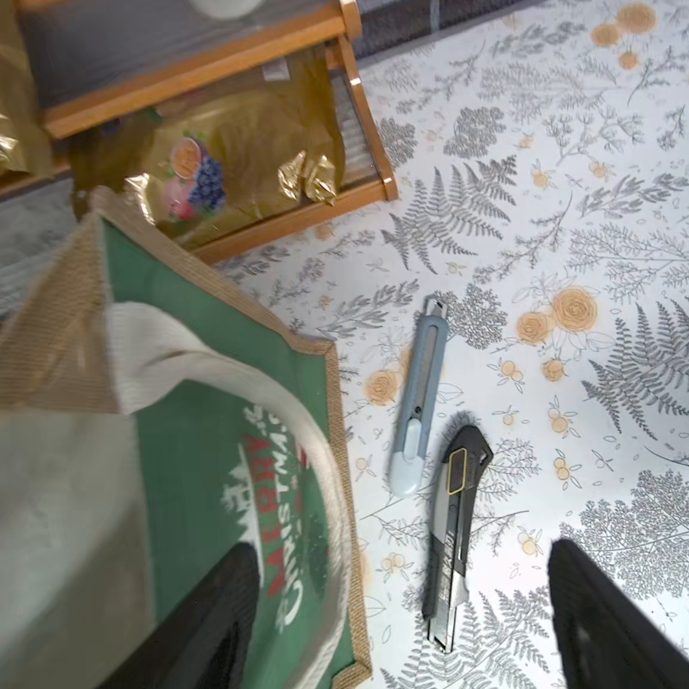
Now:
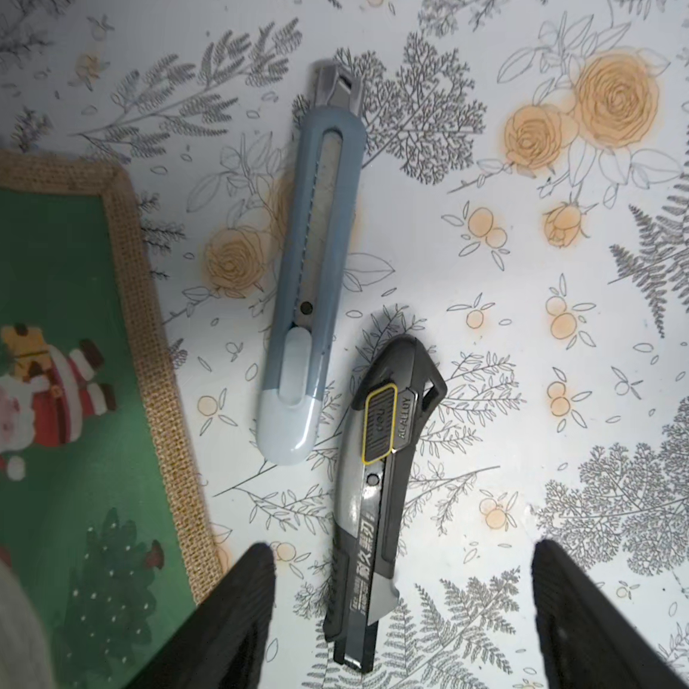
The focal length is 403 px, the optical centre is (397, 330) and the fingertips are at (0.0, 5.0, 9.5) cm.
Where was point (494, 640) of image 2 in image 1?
[534, 642]
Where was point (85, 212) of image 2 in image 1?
[318, 362]
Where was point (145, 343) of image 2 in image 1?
[335, 426]
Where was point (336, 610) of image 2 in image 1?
[429, 601]
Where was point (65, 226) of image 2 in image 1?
[309, 368]
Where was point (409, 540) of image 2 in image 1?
[475, 558]
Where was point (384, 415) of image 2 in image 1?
[460, 465]
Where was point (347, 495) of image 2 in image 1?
[439, 517]
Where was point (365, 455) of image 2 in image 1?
[449, 489]
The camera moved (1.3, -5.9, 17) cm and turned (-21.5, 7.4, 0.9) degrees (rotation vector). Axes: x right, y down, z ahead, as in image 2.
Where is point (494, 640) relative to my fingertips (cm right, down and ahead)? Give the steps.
In image 1: (534, 642)
Lens distortion: small
Corrected for the turn = (534, 642) rotated by (21.5, -7.4, -0.9) degrees = (462, 441)
Shift in y = 441 - 640 = -199 px
Pixels from centre = 441 - 330 = 111 px
Depth = (focal length · move down - pixels from centre · move ahead) / shift = (403 · (-5.9) - 111 · 17) / (-199) = (-2377.7 - 1887) / (-199) = -4264.7 / (-199) = 21.4 cm
Right of the camera ≈ 5.1 cm
Down from the camera ≈ 15.4 cm
Offset = (right, down, depth) - fingertips = (5.1, 15.4, 21.4) - (0.0, 5.0, 9.5) = (5.1, 10.4, 11.9) cm
Would closing now pinch that exact spot? no
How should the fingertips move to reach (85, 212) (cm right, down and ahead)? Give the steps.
In image 1: (318, 362)
Lens distortion: small
Corrected for the turn = (318, 362) rotated by (21.5, -7.4, -0.9) degrees = (256, 207)
Shift in x = 256 - 85 = 171 px
Pixels from centre = 256 - 397 = -141 px
Depth = (focal length · move right - pixels from centre · move ahead) / shift = (403 · 1.3 - (-141) · 17) / 171 = (523.9 - (-2397)) / 171 = 2920.9 / 171 = 17.1 cm
Right of the camera ≈ -13.3 cm
Down from the camera ≈ -4.7 cm
Offset = (right, down, depth) - fingertips = (-13.3, -4.7, 17.1) - (0.0, 5.0, 9.5) = (-13.3, -9.7, 7.6) cm
Would closing now pinch that exact spot? no
